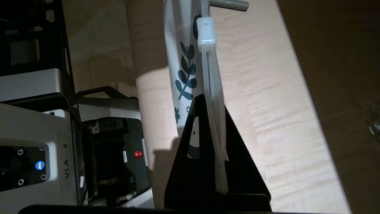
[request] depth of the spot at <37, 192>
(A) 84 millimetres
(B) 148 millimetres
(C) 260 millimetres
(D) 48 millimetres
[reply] (C) 260 millimetres
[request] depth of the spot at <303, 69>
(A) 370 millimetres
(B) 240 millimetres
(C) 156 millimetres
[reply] (B) 240 millimetres
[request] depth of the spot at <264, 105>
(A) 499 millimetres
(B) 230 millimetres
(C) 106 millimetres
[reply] (B) 230 millimetres
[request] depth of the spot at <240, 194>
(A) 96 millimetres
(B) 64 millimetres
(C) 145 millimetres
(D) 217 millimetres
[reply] (B) 64 millimetres
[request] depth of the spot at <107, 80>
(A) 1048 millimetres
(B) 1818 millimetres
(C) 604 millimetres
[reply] (A) 1048 millimetres
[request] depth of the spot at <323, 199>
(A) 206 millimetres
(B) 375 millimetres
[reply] (A) 206 millimetres
